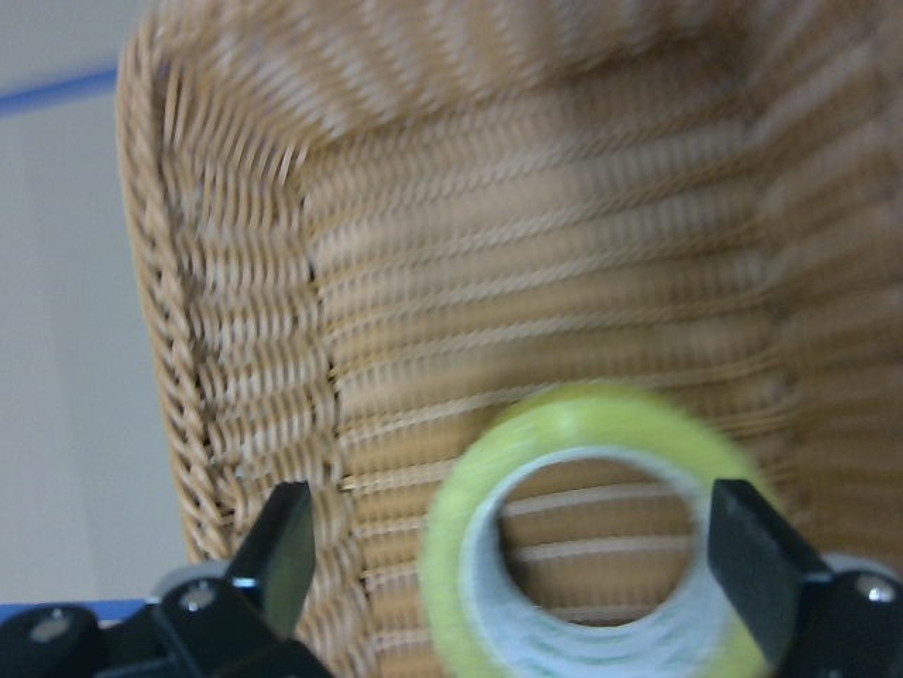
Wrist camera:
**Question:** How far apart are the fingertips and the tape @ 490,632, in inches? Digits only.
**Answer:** 3

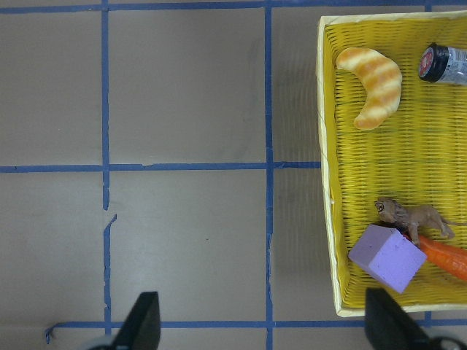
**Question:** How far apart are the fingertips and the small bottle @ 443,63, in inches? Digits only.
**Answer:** 17

